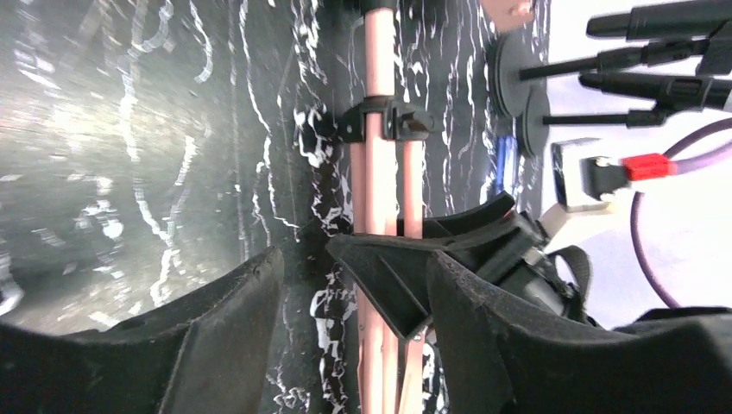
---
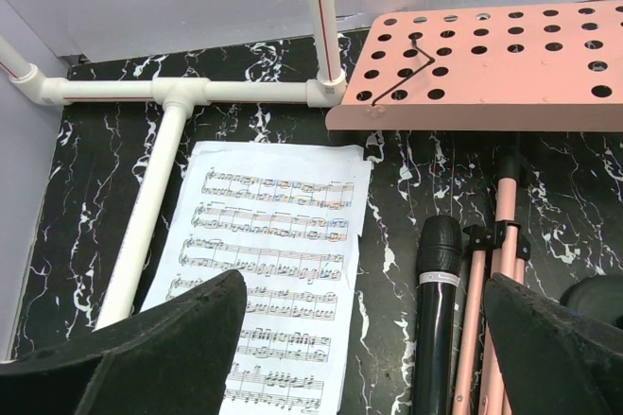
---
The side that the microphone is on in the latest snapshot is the right.
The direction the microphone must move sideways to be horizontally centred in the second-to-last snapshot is left.
